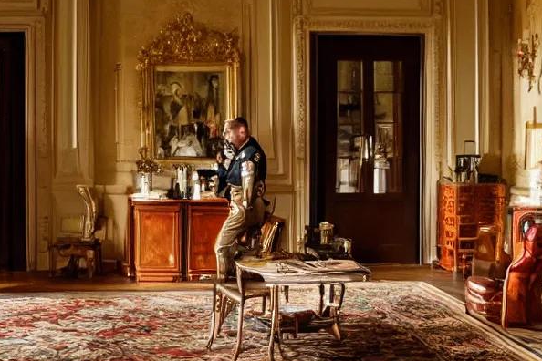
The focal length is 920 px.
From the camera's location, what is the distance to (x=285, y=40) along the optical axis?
35.9 feet

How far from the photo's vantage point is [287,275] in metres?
6.14

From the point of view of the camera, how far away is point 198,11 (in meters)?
10.9

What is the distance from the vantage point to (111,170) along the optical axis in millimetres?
10930

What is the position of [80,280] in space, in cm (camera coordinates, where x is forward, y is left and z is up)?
(1019, 210, -110)

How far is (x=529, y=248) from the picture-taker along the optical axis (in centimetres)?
734

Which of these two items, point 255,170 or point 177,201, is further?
point 177,201

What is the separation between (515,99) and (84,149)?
5.20m

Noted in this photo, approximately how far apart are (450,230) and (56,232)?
15.1ft

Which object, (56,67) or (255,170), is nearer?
(255,170)

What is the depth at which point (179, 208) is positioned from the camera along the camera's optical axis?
10037 millimetres

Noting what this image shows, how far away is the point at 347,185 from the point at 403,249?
42.2 inches

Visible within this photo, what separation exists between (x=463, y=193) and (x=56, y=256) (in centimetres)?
472

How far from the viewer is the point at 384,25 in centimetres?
1101

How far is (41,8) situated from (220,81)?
88.1 inches

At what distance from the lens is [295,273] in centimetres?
619

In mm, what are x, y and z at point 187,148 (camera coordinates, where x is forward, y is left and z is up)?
(10860, 986, 383)

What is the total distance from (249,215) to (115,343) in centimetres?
139

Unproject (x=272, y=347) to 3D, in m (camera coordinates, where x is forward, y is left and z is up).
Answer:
(6.26, -0.01, -1.14)

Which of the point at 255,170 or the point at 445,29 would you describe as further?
the point at 445,29

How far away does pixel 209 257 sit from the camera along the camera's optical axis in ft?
33.1
